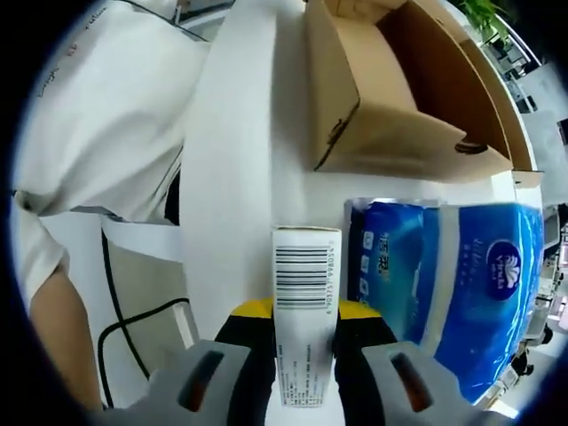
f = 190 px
If one arm comes in from the left edge of the photo and another from the right, which arm is nearer to the blue plastic-wrapped soft tissue pack, right or left? Right
Drag the blue plastic-wrapped soft tissue pack horizontally toward the nearest side edge of the frame. Which of its sides is at the front, left or right? Right
